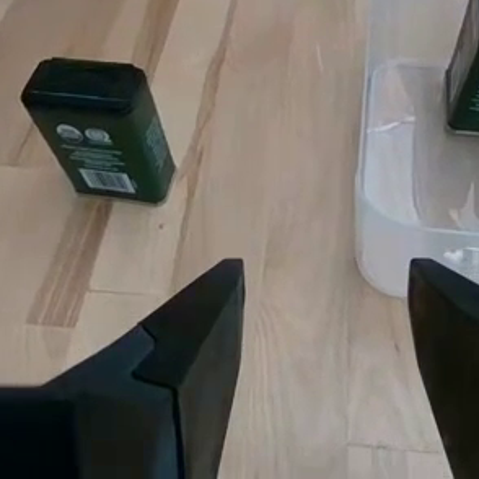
the dark green tin @ [87, 98] grasp width: 0.060 m
